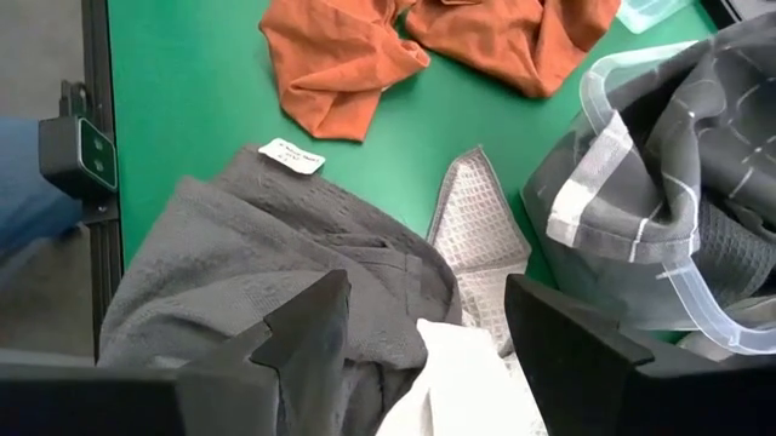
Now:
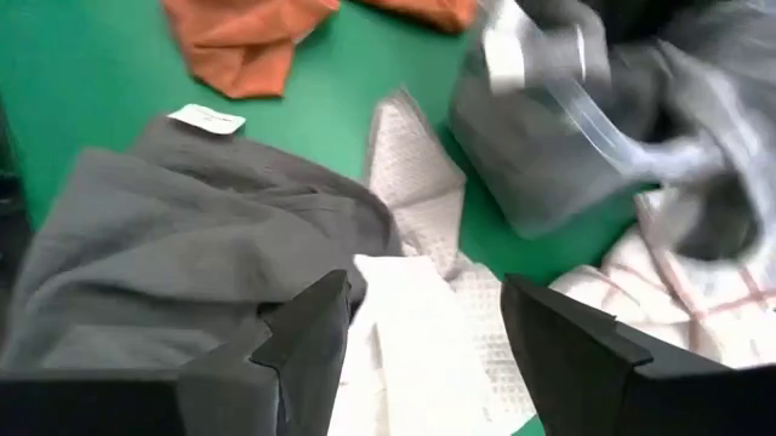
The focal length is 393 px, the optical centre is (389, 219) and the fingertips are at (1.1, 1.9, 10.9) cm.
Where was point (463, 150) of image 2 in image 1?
[533, 222]
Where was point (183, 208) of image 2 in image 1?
[260, 246]
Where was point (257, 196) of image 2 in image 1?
[329, 242]
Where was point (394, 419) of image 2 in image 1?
out of view
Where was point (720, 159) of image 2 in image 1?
out of view
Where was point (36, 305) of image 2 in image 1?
[126, 331]
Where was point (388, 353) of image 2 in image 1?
[440, 426]
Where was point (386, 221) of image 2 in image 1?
[449, 285]
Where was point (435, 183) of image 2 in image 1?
[500, 251]
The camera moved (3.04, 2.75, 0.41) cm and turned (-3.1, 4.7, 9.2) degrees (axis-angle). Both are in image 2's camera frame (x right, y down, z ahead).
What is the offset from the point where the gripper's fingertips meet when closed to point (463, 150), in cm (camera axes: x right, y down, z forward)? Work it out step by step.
Match in image 1: (533, 222)
Lens distortion: small
With the camera's turn undone = (533, 222) rotated by (3.1, -4.7, -9.2) degrees = (495, 181)
Shift in x = 495 - 463 = 32 px
Pixels from centre = 495 - 389 = 106 px
Depth = (focal length * move right - pixels from centre * move ahead) / shift = (393 * 3.04 - 106 * 0.41) / 32 = (1194.72 - 43.46) / 32 = 1151.26 / 32 = 36.0 cm
Right of the camera = (x - centre x) * depth / focal length = (463 - 389) * 36.0 / 393 = 6.8 cm
Down from the camera = (y - centre y) * depth / focal length = (150 - 219) * 36.0 / 393 = -6.3 cm
From the fingertips = (right, down, depth) - fingertips = (6.8, -6.3, 36.0) - (1.1, 1.9, 10.9) = (5.7, -8.2, 25.1) cm
Is that point where the fingertips would close? no
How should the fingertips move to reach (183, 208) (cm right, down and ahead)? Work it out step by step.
Match in image 1: (260, 246)
Lens distortion: small
With the camera's turn undone = (260, 246) rotated by (3.1, -4.7, -9.2) degrees = (228, 249)
Shift in x = 228 - 183 = 45 px
Pixels from centre = 228 - 389 = -161 px
Depth = (focal length * move right - pixels from centre * move ahead) / shift = (393 * 3.04 - (-161) * 0.41) / 45 = (1194.72 - (-66.01)) / 45 = 1260.73 / 45 = 28.0 cm
Right of the camera = (x - centre x) * depth / focal length = (183 - 389) * 28.0 / 393 = -14.7 cm
Down from the camera = (y - centre y) * depth / focal length = (208 - 219) * 28.0 / 393 = -0.8 cm
From the fingertips = (right, down, depth) - fingertips = (-14.7, -0.8, 28.0) - (1.1, 1.9, 10.9) = (-15.8, -2.7, 17.1) cm
Is that point where the fingertips would close? no
